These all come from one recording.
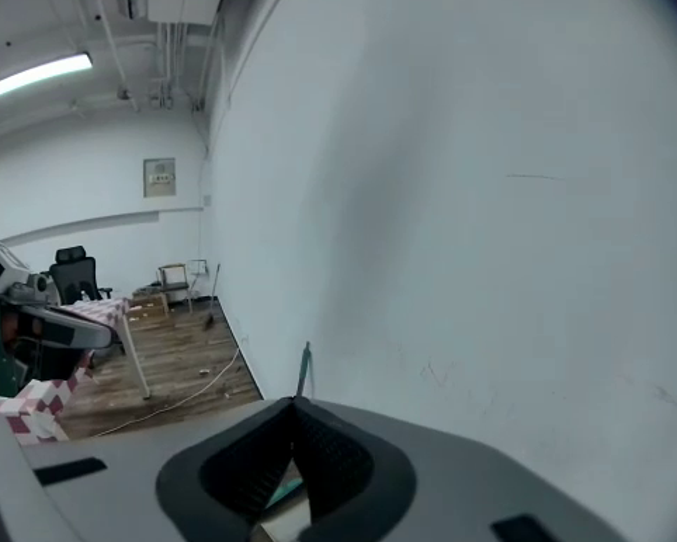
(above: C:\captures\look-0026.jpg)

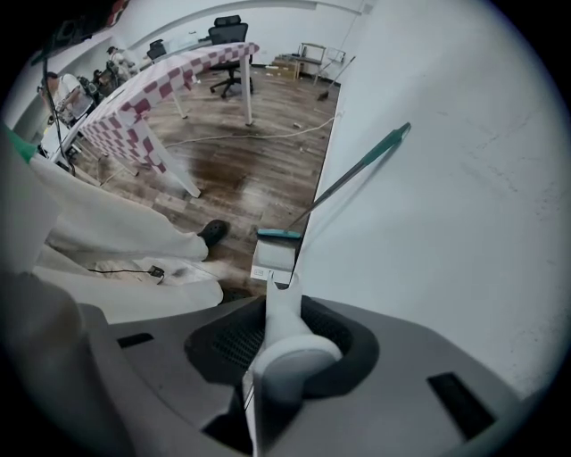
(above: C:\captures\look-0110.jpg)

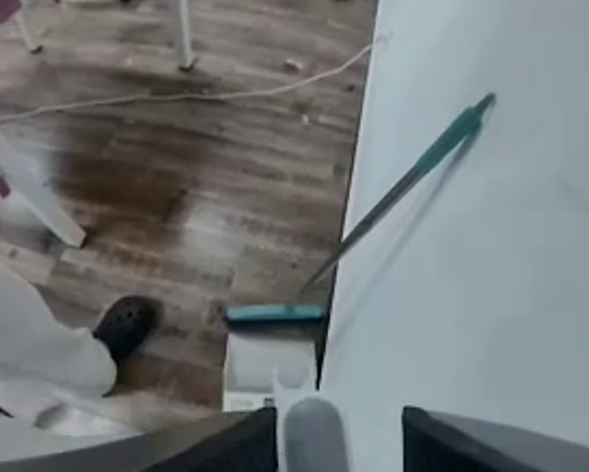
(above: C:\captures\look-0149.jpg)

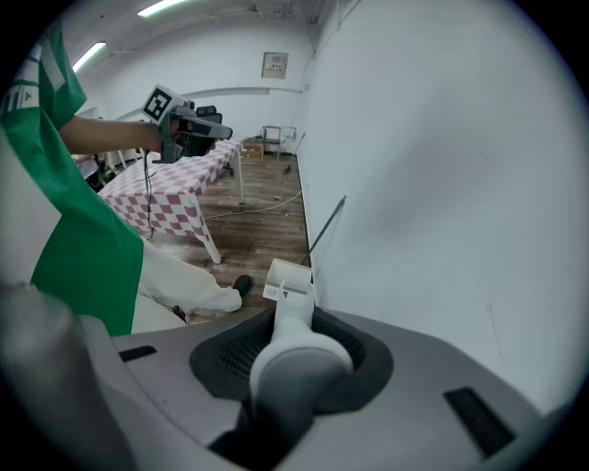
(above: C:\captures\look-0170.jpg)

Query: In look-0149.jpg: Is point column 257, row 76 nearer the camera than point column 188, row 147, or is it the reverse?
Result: point column 188, row 147
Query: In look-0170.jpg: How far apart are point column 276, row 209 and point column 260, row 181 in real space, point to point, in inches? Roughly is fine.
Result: 29 in
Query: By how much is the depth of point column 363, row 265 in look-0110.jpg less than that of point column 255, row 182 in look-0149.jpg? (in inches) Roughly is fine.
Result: 36 in
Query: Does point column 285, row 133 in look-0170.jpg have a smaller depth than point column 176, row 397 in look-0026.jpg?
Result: no
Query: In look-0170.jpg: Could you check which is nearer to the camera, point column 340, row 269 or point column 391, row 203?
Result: point column 391, row 203
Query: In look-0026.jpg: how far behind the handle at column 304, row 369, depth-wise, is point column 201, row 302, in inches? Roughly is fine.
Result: 85 in
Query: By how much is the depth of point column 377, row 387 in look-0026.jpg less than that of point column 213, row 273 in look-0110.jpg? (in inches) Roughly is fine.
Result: 15 in
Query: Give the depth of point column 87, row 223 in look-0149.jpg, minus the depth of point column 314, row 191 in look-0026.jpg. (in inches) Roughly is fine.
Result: 19 in
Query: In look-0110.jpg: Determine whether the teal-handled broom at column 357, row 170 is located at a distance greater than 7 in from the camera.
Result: yes
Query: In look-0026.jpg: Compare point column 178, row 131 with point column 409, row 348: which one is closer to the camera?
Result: point column 409, row 348
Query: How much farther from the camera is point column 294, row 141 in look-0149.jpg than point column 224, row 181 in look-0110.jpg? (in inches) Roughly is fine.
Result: 12 in
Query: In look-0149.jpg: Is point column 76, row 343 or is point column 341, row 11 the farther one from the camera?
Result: point column 341, row 11
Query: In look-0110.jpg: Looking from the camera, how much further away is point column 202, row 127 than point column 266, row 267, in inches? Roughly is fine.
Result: 11 in
